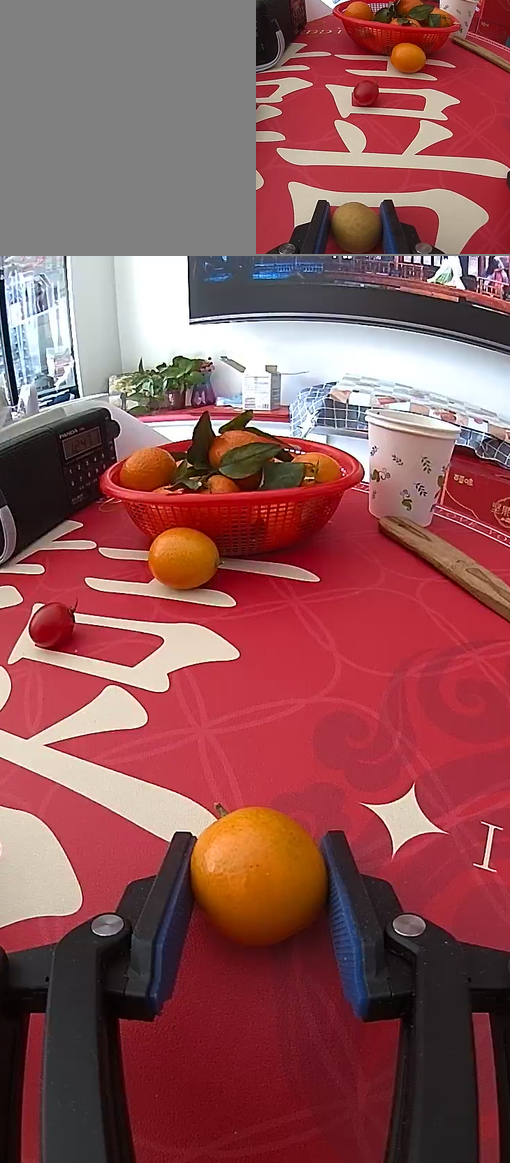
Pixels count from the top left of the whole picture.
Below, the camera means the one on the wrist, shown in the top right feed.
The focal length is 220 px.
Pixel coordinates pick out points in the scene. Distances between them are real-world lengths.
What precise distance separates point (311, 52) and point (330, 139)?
0.519ft

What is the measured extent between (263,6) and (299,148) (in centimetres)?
16.6

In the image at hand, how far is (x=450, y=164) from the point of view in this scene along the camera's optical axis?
0.507 ft

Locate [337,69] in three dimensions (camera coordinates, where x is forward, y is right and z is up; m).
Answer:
(0.234, -0.049, 0.065)

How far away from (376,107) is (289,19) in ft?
0.619

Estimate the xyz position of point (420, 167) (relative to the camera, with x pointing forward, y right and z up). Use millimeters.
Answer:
(150, 27, -28)

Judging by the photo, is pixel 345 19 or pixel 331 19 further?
pixel 331 19

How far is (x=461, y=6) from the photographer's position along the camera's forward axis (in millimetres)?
302

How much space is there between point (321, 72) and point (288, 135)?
0.096 m

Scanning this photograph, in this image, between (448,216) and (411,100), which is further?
(411,100)

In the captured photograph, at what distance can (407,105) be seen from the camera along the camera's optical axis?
7.80 inches

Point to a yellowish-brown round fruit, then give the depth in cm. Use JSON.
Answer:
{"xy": [356, 227], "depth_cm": 9.4}

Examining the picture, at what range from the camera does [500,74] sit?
10.89 inches

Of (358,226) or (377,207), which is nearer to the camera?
(358,226)

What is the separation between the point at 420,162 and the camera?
15.3cm

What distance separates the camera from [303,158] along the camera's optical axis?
14.5 centimetres

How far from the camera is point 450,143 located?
169 millimetres

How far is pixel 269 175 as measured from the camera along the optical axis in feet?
0.434
